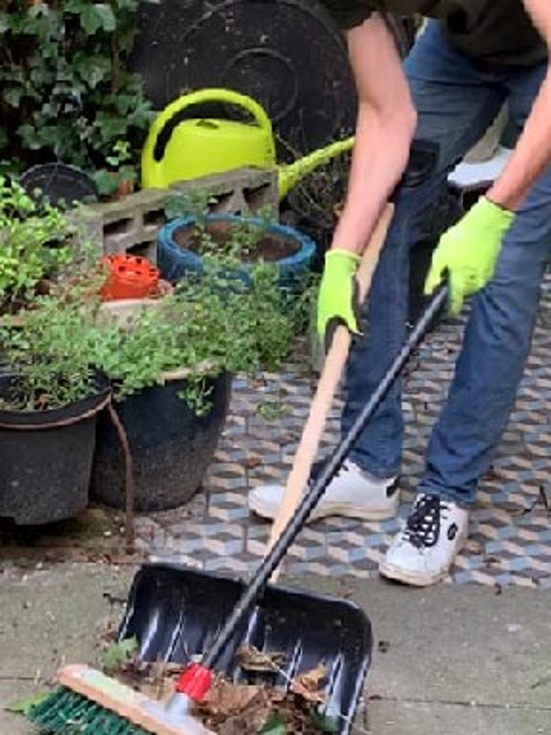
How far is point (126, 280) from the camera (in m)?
4.047
